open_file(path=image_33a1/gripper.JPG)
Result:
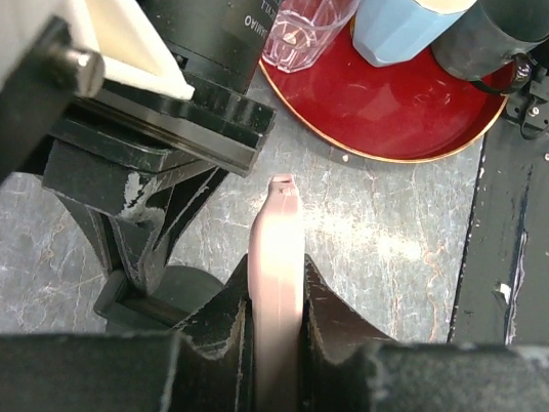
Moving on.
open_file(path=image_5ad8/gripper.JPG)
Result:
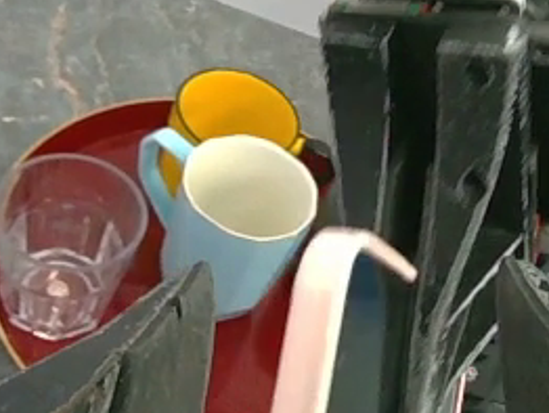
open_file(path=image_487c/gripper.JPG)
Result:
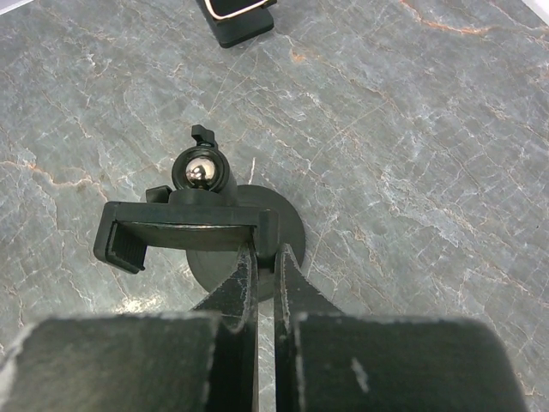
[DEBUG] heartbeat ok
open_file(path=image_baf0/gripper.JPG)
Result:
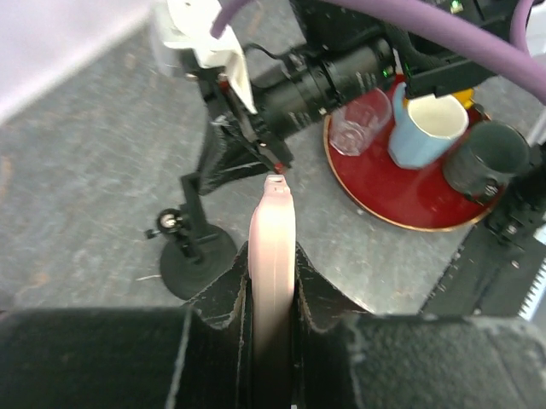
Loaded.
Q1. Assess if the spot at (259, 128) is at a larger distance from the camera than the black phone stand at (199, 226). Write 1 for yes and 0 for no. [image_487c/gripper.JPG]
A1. 1

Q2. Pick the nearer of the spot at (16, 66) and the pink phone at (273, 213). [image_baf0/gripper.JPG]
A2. The pink phone at (273, 213).

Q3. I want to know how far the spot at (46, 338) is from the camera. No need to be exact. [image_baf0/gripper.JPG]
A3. About 3 cm.

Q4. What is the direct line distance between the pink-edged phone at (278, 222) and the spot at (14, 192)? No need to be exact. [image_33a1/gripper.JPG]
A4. About 33 cm.

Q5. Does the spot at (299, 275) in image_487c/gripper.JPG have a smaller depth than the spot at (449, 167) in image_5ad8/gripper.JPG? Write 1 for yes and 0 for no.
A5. 1

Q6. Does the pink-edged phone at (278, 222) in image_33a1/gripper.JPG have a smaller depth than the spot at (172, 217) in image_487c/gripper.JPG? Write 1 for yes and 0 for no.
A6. 1

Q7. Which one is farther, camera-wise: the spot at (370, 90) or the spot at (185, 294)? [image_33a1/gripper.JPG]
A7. The spot at (370, 90).

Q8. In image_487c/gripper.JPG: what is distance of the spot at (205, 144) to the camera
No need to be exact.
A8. About 16 cm.

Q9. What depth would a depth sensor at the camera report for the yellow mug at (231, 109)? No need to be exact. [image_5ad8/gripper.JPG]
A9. About 59 cm.

